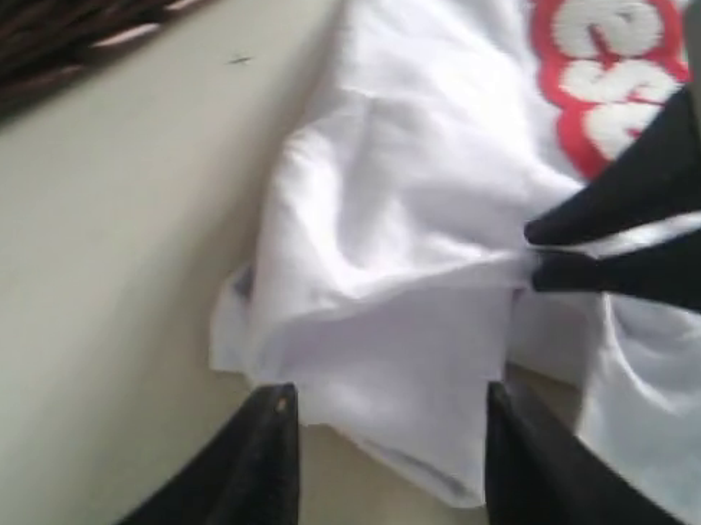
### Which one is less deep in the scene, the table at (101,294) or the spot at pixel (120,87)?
The table at (101,294).

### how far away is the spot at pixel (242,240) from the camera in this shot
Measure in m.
About 0.254 meters.

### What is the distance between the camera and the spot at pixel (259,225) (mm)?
About 259 millimeters.

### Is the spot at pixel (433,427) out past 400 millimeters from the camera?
Nope.

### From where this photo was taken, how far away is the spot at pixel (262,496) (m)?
About 0.091 meters.

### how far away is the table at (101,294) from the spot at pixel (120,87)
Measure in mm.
About 87 millimeters.

